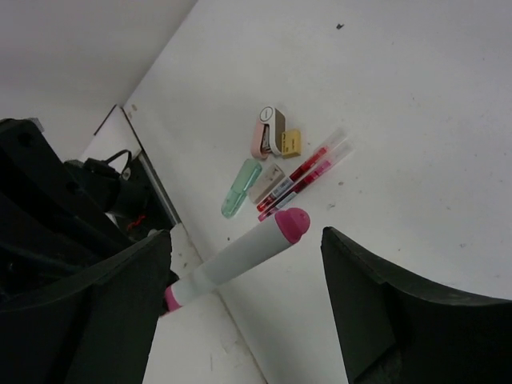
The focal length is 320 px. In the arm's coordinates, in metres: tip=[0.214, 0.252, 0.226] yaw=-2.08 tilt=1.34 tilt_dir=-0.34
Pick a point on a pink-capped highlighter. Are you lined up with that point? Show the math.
Pink-capped highlighter: pixel (274, 235)
Going straight down, the gripper lands at: (372, 283)
Offset right in the image ~ 0.027 m (measured parallel to the ground, though from here the point appears left of the landing spot)
Offset up in the image ~ -0.010 m (measured parallel to the ground, though from here the point appears above the landing spot)
Image right, in the arm's axes = (cos(yaw), sin(yaw)) = (cos(-2.08), sin(-2.08)) = (-0.487, -0.873)
Image up, in the arm's axes = (-sin(yaw), cos(yaw)) = (0.873, -0.487)
Move = offset right * image right + offset up * image up = 0.027 * (-0.487, -0.873) + (-0.010) * (0.873, -0.487) = (-0.022, -0.019) m
Goal = tip + move = (0.214, 0.252) + (-0.022, -0.019) = (0.192, 0.233) m
Distance to move = sqrt((-0.022)**2 + (-0.019)**2) = 0.029 m
Lined up (within 0.02 m)? 0.029 >= 0.02, so no
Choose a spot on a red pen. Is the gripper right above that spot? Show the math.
Red pen: pixel (338, 136)
Going straight down, the gripper lands at: (372, 283)
Offset right in the image ~ -0.011 m
Offset up in the image ~ 0.166 m
Image right, in the arm's axes = (cos(yaw), sin(yaw)) = (cos(-2.08), sin(-2.08)) = (-0.487, -0.873)
Image up, in the arm's axes = (-sin(yaw), cos(yaw)) = (0.873, -0.487)
Move = offset right * image right + offset up * image up = -0.011 * (-0.487, -0.873) + 0.166 * (0.873, -0.487) = (0.150, -0.071) m
Goal = tip + move = (0.214, 0.252) + (0.150, -0.071) = (0.364, 0.181) m
Distance to move = sqrt(0.150**2 + (-0.071)**2) = 0.166 m
Lined up (within 0.02 m)? 0.166 >= 0.02, so no
